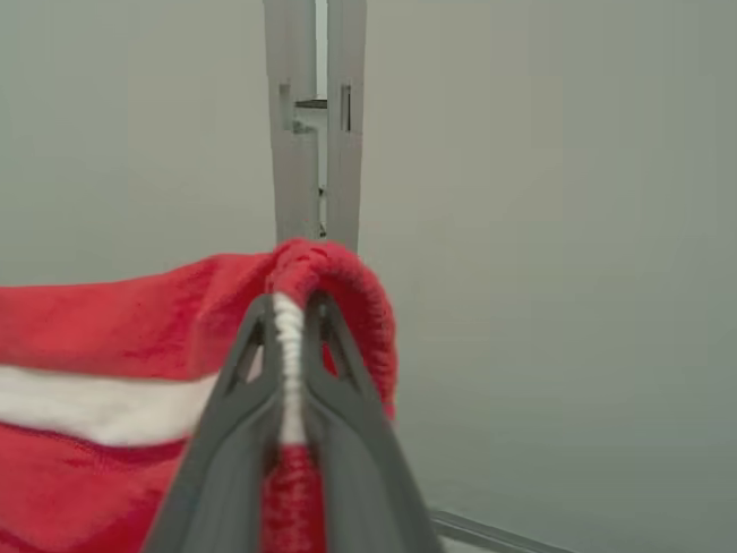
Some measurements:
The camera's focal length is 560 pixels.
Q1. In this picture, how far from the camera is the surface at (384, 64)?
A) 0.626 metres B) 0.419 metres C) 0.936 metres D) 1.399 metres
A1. B

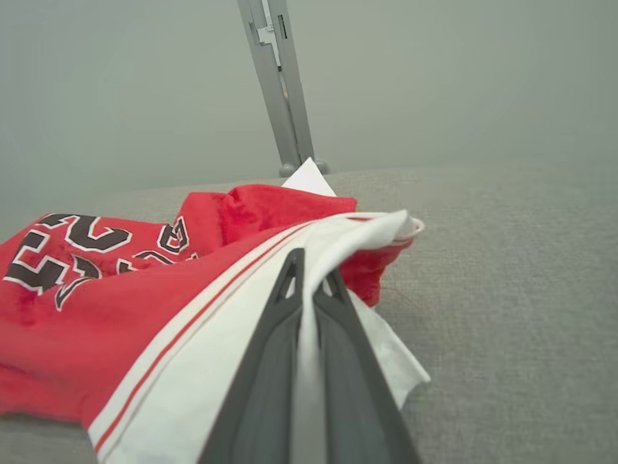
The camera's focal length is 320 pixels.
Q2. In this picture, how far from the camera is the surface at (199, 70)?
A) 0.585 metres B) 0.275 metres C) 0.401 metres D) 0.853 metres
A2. A

